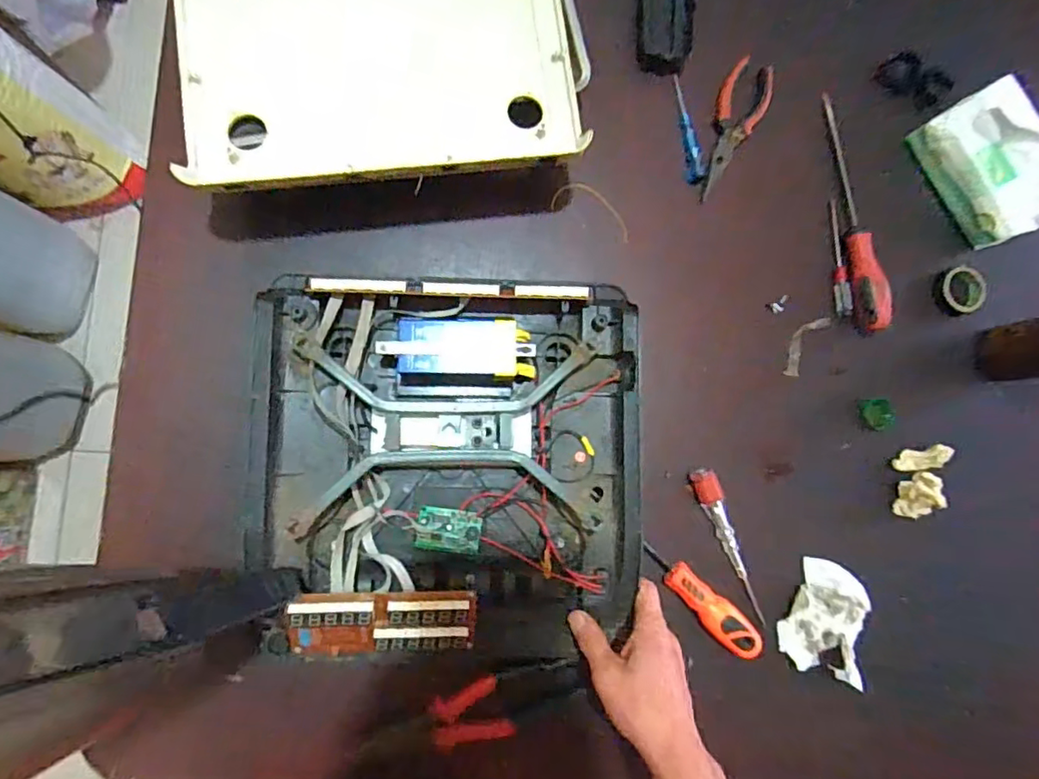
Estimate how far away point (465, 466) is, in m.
0.474
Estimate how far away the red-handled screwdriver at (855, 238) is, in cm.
59.2
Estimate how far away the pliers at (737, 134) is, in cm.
59.1
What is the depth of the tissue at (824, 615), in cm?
54.7
